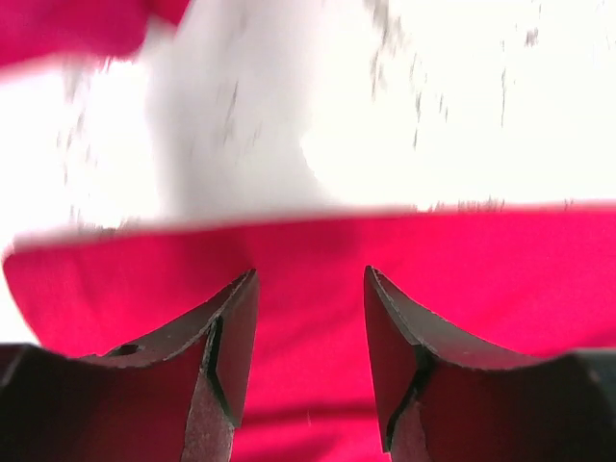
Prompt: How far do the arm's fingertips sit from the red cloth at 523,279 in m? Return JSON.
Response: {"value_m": 0.121}

